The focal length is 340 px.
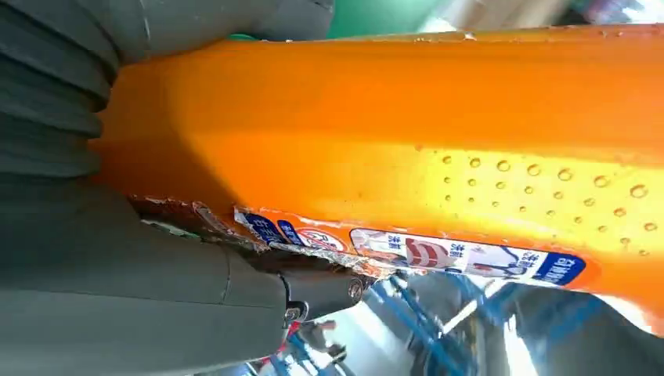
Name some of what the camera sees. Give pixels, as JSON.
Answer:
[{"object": "held bottle", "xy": [438, 133]}]

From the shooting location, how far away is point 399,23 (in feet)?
1.932
